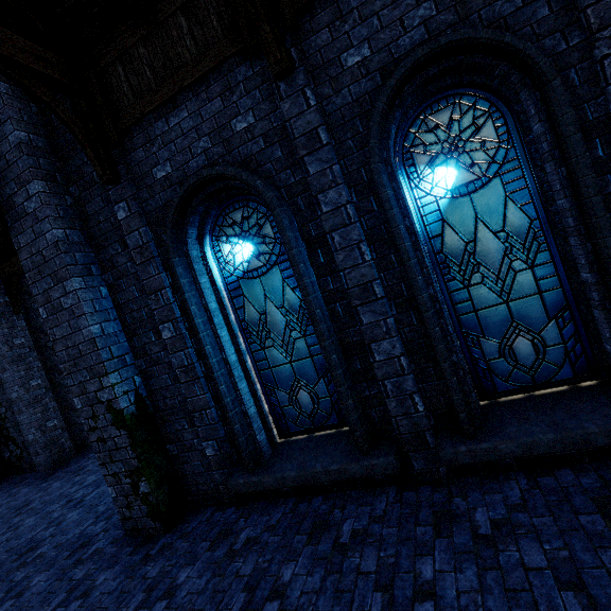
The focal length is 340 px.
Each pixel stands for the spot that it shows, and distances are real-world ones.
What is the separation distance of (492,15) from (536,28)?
434mm

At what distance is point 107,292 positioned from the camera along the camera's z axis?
561 cm

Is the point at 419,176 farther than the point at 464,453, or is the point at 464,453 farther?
the point at 419,176

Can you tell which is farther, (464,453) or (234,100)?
(234,100)

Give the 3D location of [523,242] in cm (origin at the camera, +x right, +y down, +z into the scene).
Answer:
(253, -74, 387)

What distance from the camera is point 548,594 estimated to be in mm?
2639

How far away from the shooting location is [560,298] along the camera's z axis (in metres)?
3.85

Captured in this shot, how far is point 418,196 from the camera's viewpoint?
416cm

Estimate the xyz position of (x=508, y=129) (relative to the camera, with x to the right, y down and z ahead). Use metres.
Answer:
(2.29, -1.98, 3.73)

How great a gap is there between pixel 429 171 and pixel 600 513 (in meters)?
3.85

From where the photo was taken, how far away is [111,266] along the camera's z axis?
5.50 meters

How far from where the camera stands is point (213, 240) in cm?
524

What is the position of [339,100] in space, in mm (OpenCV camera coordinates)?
(405, -2412, 3902)

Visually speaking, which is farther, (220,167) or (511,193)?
(220,167)

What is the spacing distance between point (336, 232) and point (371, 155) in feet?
3.12

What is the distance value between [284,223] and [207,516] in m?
4.67

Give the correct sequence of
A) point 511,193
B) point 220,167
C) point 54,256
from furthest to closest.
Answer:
point 54,256 → point 220,167 → point 511,193

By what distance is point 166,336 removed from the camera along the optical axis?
17.3 ft

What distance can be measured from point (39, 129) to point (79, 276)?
8.04 ft

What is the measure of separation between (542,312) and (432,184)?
1993 mm

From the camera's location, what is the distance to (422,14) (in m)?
3.48

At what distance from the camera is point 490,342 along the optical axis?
417cm

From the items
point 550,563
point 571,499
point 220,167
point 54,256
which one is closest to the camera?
point 550,563
